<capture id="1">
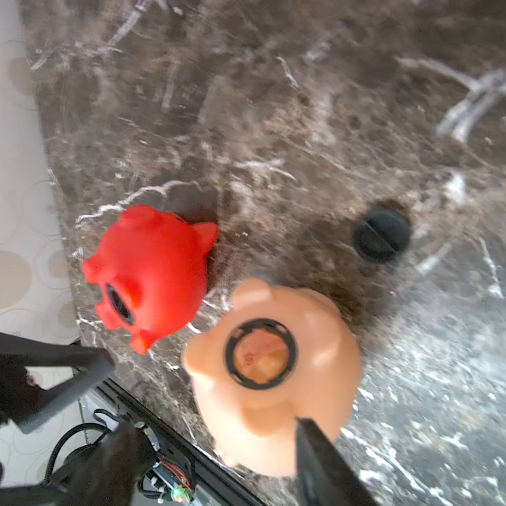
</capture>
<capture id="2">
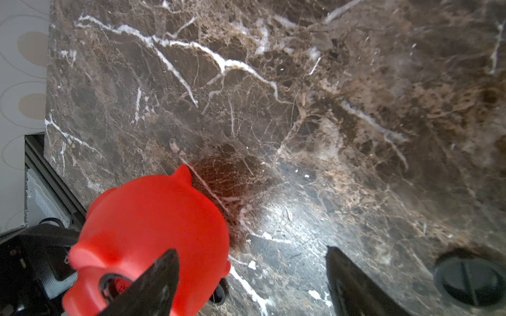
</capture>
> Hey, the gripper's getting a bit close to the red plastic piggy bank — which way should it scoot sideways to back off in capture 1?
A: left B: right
B
